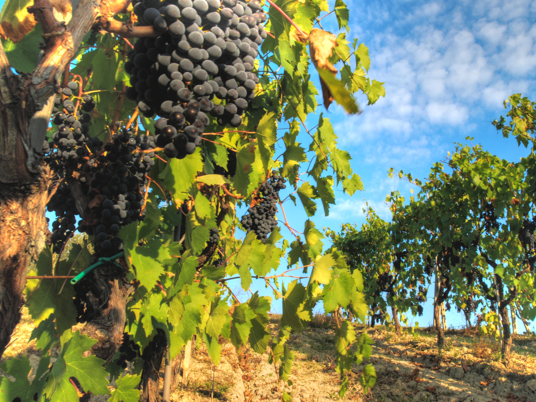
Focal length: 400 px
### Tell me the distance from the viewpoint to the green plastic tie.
63.5 cm

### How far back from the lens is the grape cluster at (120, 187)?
64.3 cm

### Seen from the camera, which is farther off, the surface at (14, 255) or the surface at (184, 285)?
the surface at (184, 285)

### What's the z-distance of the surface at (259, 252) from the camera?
66.7 cm

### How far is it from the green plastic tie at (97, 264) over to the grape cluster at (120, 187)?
12.8 cm

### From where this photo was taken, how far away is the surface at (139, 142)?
68.6 cm

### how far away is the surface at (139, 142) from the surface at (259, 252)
27.9 cm

